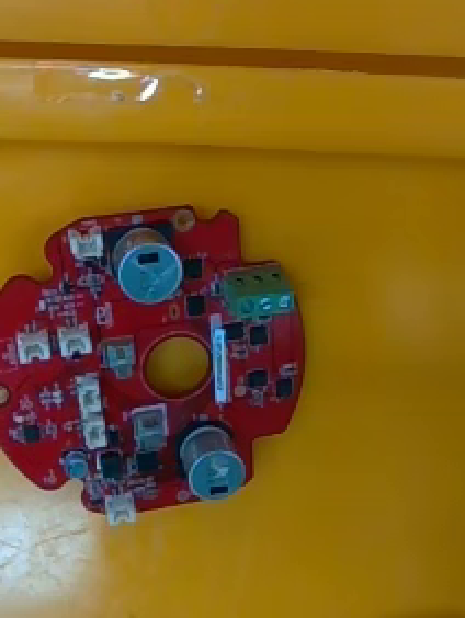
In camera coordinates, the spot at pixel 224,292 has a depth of 0.23 m.
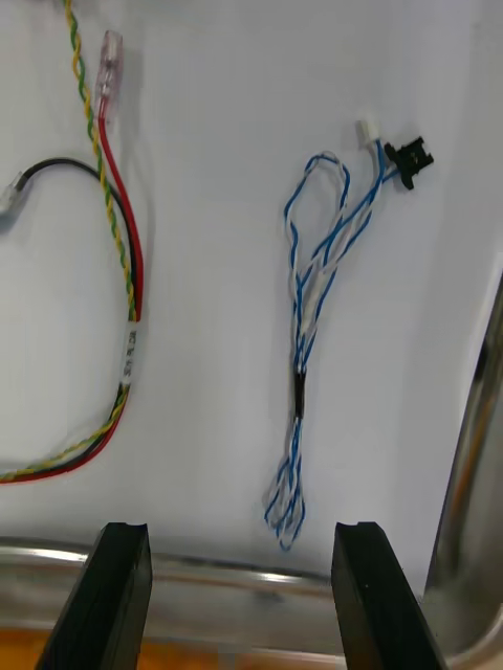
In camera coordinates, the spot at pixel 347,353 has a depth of 0.14 m.
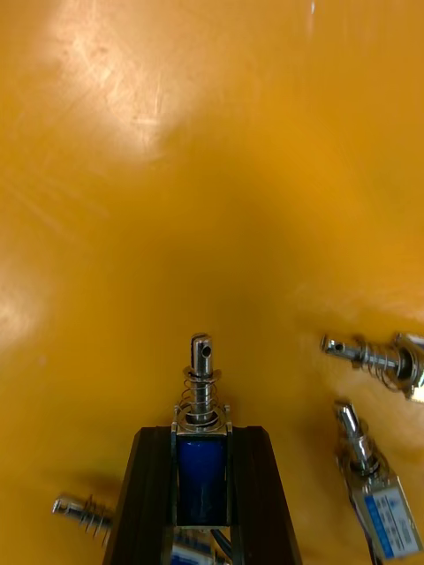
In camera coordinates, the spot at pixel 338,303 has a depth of 0.10 m.
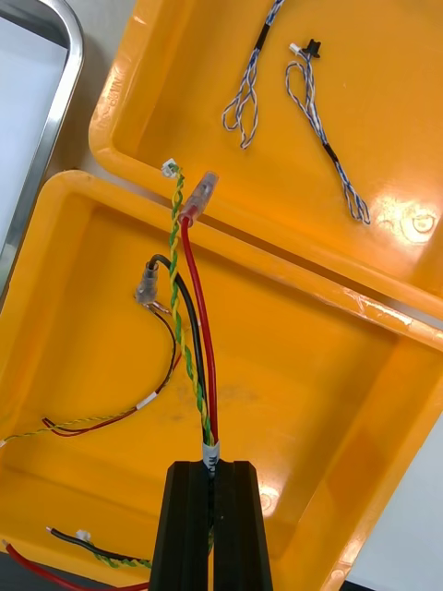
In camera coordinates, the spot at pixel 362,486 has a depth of 0.32 m.
